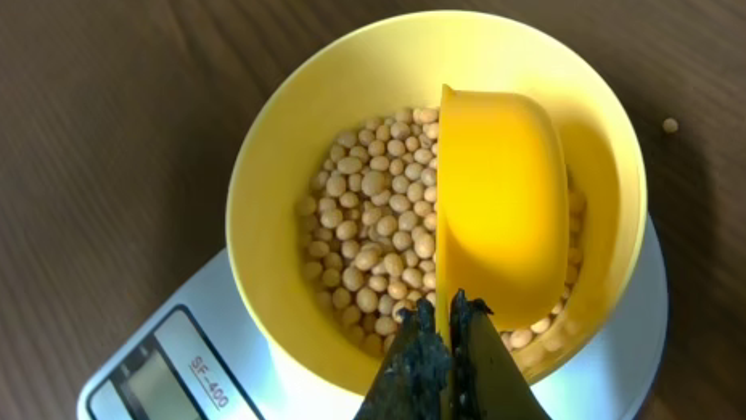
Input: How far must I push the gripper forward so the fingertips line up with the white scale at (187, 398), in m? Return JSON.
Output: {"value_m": 0.071}
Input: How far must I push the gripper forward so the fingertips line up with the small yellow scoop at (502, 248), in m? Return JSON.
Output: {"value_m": 0.022}
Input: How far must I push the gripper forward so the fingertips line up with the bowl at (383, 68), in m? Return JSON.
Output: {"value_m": 0.106}
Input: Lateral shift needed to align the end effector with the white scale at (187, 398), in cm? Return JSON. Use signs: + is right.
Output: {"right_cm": -9.3}
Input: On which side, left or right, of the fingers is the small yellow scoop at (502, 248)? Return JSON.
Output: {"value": "right"}
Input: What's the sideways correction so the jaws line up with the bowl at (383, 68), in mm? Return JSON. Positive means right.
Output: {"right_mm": -17}
